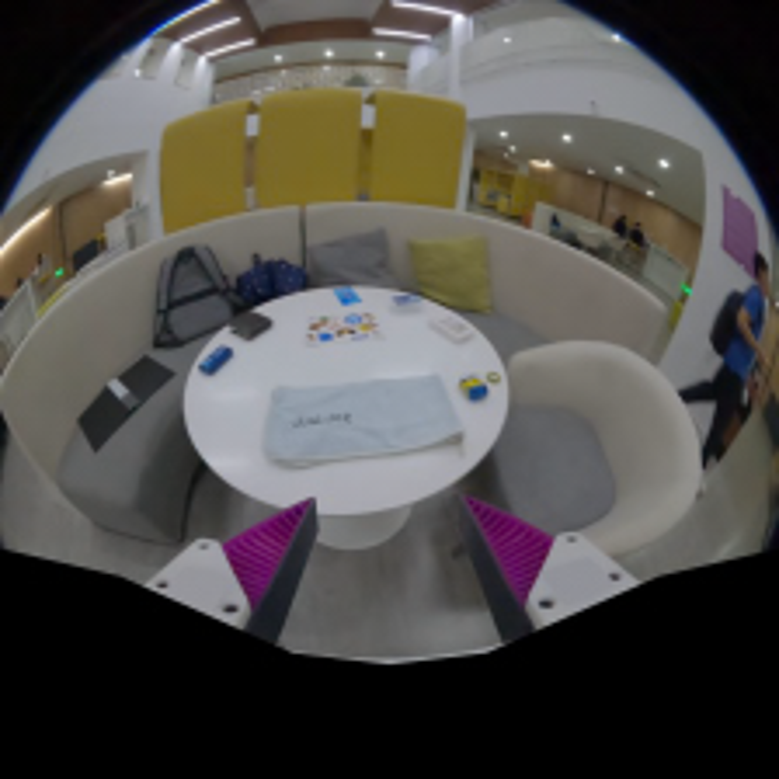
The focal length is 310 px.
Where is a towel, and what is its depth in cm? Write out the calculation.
Pixel: (363, 419)
Opposite edges: (267, 429), (458, 414)
Size in the image = sqrt((458 - 267)**2 + (429 - 414)**2) = 192 px
Actual size ~ 38.3 cm
Depth = focal length * actual size / size in the image = 310 * 38.3 / 192 = 61.8 cm
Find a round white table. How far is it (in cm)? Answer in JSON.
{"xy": [245, 436], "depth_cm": 54.5}
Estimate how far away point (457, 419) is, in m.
0.596
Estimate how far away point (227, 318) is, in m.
1.264
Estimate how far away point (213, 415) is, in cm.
57.5
